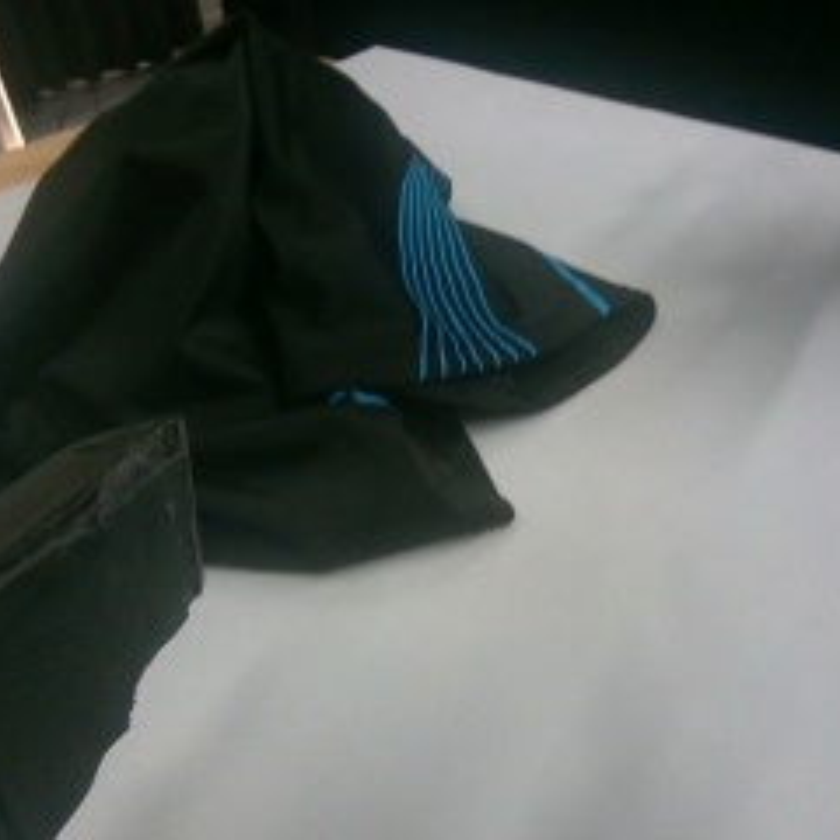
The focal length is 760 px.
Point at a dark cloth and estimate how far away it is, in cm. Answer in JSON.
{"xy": [246, 285], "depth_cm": 25.9}
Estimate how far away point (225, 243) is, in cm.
24.9
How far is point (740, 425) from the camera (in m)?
0.315
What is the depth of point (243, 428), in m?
0.243
